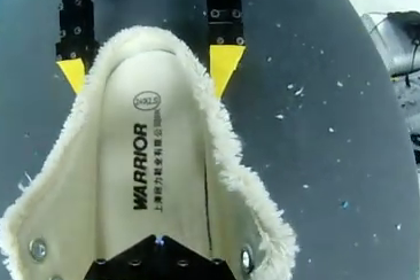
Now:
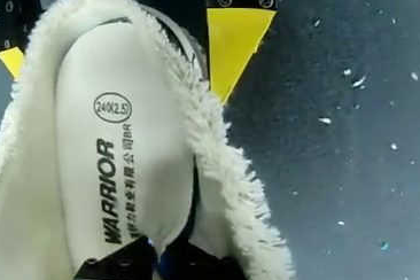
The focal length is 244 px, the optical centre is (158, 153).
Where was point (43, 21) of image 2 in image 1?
[110, 42]
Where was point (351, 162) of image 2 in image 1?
[302, 142]
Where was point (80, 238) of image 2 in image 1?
[108, 205]
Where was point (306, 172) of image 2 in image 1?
[271, 151]
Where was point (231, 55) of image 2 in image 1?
[221, 73]
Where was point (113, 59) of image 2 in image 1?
[147, 73]
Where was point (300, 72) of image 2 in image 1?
[259, 88]
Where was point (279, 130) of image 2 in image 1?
[249, 124]
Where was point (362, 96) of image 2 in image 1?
[303, 99]
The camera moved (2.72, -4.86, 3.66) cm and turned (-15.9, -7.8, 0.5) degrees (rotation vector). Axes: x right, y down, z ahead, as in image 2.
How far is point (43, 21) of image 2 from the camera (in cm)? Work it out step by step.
In image 1: (110, 42)
Lens distortion: too large to triangulate
Estimated depth ~ 7.1 cm
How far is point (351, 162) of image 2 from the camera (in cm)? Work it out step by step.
In image 1: (302, 142)
Lens distortion: too large to triangulate
Estimated depth ~ 8.3 cm
